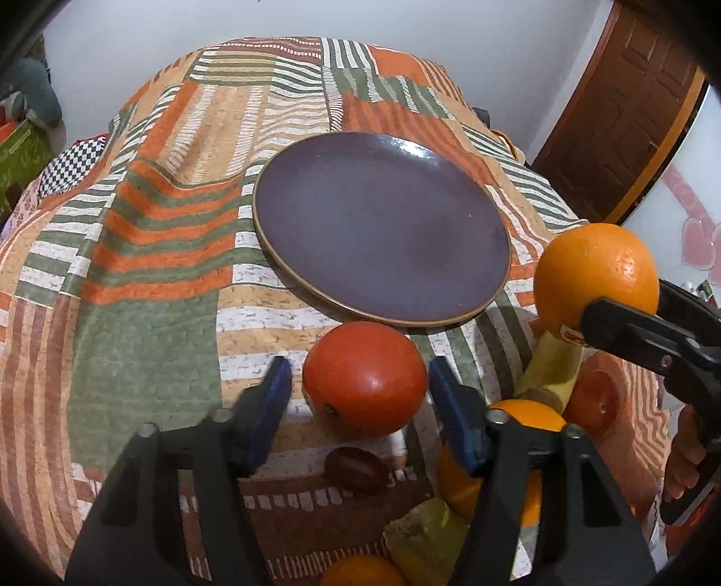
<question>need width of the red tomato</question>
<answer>Best guess: 48 millimetres.</answer>
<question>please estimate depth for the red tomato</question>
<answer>Maybe 93 millimetres.</answer>
